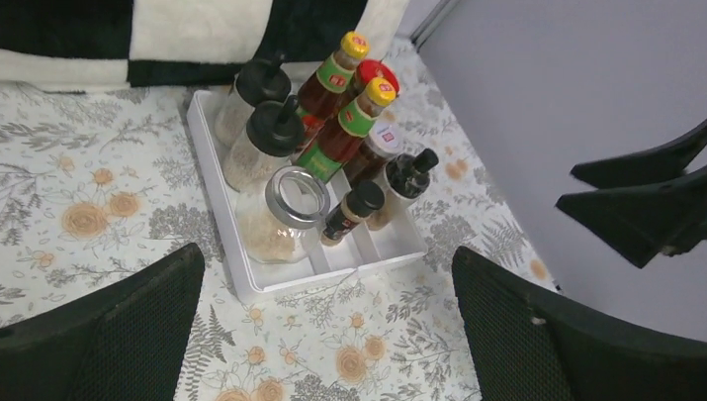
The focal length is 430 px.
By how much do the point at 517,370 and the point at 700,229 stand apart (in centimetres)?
32.1

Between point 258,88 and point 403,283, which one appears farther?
point 403,283

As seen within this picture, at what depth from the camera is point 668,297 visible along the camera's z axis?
2.448 ft

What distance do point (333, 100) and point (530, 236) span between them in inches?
22.94

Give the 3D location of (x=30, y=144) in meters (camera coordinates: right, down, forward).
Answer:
(-0.332, -0.058, 0.418)

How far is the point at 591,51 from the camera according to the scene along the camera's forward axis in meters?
0.78

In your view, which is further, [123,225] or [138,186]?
[138,186]

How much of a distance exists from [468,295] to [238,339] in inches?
14.18

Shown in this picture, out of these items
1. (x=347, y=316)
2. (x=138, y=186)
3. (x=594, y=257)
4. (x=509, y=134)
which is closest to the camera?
(x=138, y=186)

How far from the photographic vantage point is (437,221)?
71.6 centimetres

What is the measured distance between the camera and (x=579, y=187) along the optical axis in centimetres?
82.7

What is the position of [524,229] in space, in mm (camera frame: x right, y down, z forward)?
(362, 61, 916)

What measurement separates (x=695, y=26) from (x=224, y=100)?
72.2 centimetres

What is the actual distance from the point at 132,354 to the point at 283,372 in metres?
0.38

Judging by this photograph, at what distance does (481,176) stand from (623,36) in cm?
33.6

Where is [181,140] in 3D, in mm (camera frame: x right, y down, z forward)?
(-215, -75, 521)

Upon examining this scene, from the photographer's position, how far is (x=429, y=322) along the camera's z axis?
594mm

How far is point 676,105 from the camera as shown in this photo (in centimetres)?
70.3

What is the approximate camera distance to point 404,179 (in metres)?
0.54

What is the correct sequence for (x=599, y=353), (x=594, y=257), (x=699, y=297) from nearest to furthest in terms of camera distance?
(x=599, y=353)
(x=699, y=297)
(x=594, y=257)

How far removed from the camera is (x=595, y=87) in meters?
0.78

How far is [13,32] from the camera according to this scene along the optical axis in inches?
14.94

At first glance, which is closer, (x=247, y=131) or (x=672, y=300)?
(x=247, y=131)
